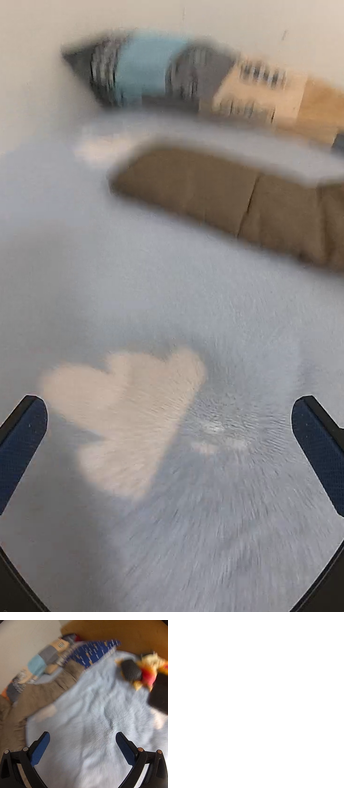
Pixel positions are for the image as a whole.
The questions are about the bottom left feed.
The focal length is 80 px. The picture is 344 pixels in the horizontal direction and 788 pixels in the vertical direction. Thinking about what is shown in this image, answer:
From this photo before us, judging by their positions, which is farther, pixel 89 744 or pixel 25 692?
pixel 25 692

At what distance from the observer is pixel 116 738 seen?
0.321 ft

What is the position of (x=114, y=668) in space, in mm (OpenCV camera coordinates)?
(125, -145, 287)

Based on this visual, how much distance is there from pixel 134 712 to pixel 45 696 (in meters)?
0.294

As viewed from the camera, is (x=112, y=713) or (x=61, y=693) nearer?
(x=112, y=713)

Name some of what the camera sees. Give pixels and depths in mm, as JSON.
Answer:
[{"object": "patchwork patterned quilt", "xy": [41, 662], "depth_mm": 437}]

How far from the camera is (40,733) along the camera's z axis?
20.6cm

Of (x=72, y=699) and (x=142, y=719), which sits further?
(x=72, y=699)

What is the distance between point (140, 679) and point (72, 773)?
0.974 ft

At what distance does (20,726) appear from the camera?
219 mm

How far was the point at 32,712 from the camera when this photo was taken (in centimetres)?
23.8

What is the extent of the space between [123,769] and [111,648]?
18.53 inches

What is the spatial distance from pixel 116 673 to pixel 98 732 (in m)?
0.230

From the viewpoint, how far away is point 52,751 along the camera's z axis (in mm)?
159

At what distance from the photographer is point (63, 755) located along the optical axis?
14.7cm

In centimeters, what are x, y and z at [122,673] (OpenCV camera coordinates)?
(14.0, -11.2, 24.9)

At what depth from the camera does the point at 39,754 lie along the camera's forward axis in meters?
0.065

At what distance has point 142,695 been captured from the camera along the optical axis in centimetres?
17.8
